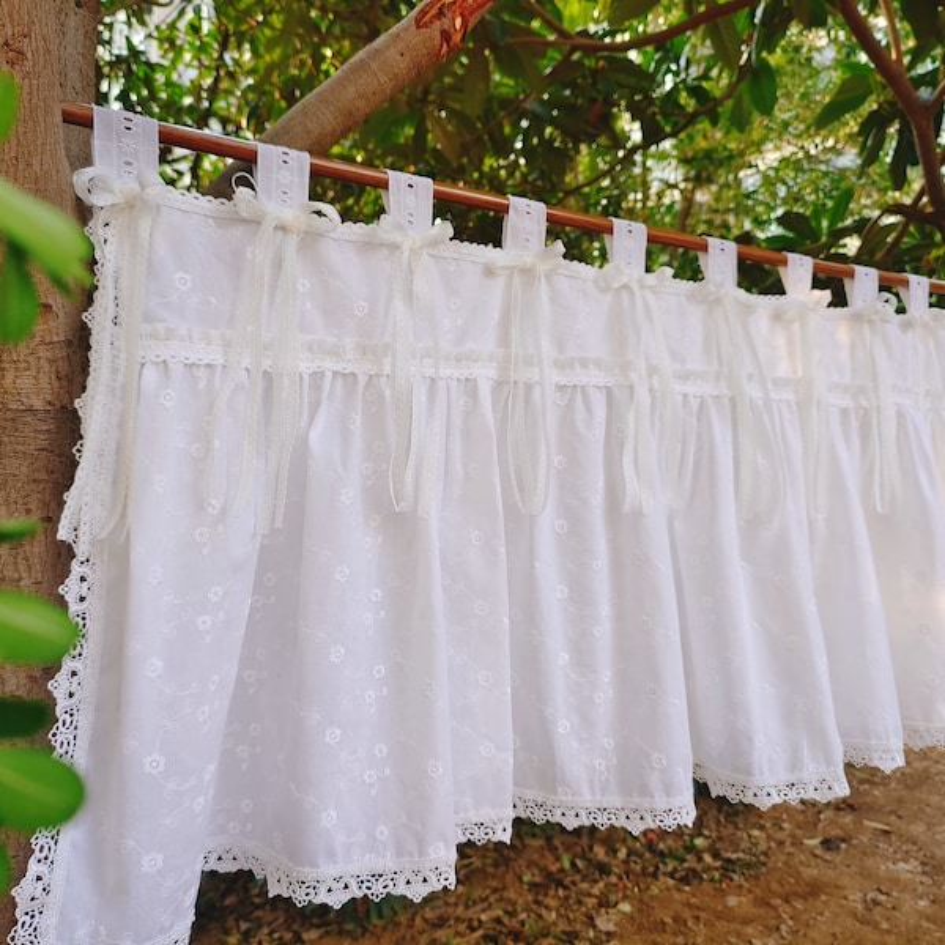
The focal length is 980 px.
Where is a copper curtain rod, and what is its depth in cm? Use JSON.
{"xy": [473, 197], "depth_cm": 75.3}
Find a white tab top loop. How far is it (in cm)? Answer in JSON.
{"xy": [125, 145], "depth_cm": 64.8}
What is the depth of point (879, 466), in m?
0.913
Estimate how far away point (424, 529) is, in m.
0.718
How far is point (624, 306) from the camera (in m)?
0.815
